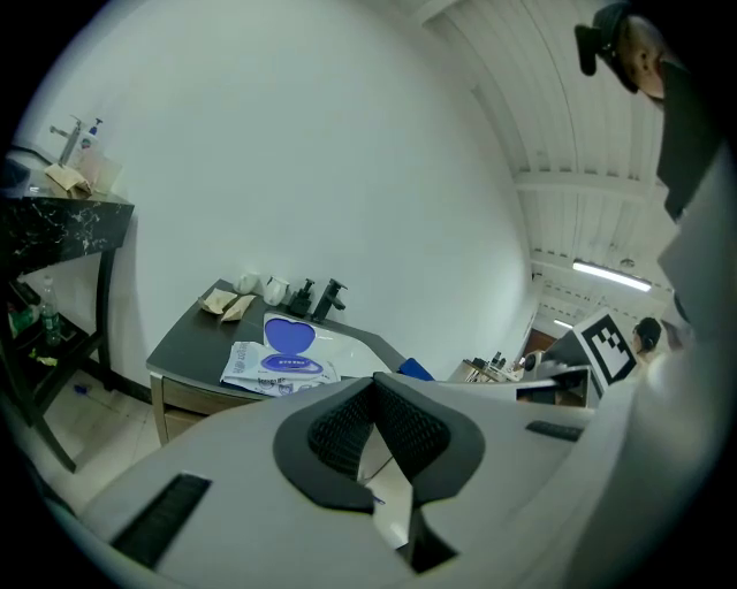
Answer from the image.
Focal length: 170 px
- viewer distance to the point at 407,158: 72.1 cm.
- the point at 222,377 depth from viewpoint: 18.9 cm.
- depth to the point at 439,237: 98.8 cm.
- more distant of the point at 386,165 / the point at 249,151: The point at 386,165.
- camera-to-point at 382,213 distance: 74.8 cm.
